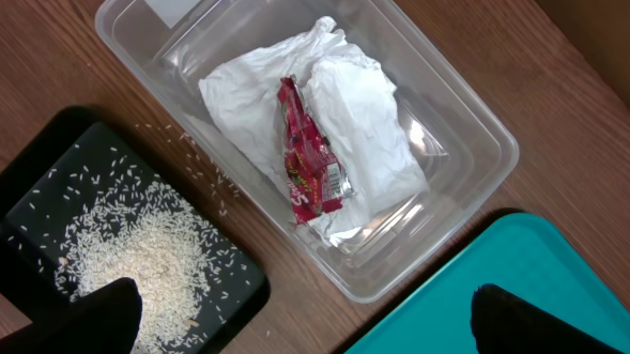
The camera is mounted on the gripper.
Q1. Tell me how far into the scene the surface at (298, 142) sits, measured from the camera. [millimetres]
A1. 324 millimetres

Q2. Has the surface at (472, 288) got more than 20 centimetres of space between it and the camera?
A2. Yes

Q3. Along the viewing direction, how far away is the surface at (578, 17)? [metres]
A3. 0.373 metres

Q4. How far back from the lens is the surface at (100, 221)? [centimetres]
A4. 35.9 centimetres

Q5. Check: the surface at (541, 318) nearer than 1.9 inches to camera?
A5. No

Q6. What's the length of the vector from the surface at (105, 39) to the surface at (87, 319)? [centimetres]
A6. 25.6 centimetres

